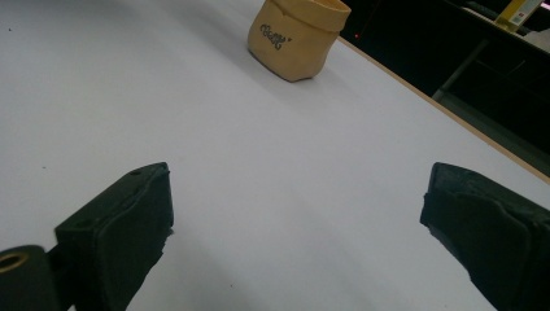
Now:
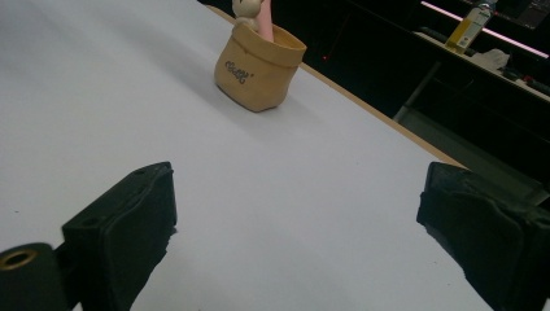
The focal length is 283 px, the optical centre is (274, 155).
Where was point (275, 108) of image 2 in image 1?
[311, 79]
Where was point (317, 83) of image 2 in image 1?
[354, 56]
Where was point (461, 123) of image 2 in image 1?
[502, 110]
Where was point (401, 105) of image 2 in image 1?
[437, 89]
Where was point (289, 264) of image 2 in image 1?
[328, 245]
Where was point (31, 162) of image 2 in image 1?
[59, 119]
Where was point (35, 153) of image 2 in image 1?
[63, 110]
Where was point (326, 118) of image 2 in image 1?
[365, 93]
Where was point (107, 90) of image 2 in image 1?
[136, 50]
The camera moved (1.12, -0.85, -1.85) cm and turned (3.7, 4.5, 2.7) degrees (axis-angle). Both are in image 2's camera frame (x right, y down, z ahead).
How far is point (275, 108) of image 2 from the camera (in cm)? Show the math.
In image 1: (311, 79)
Lens distortion: small
Without the rotation = (311, 79) rotated by (-3.7, -4.5, -2.7) degrees = (285, 98)
Shift in x = 285 − 275 = 10 px
Pixels from centre = 285 − 274 = 11 px
Depth = (focal length × move right − pixels from centre × move ahead) / shift = (283 × 1.12 − 11 × (-1.85)) / 10 = (316.96 − (-20.35)) / 10 = 337.31 / 10 = 33.7 cm
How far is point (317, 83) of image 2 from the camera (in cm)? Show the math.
In image 1: (354, 56)
Lens distortion: small
Without the rotation = (354, 56) rotated by (-3.7, -4.5, -2.7) degrees = (325, 75)
Shift in x = 325 − 317 = 8 px, too small to triangulate
Depth by eye ≈ 45.9 cm
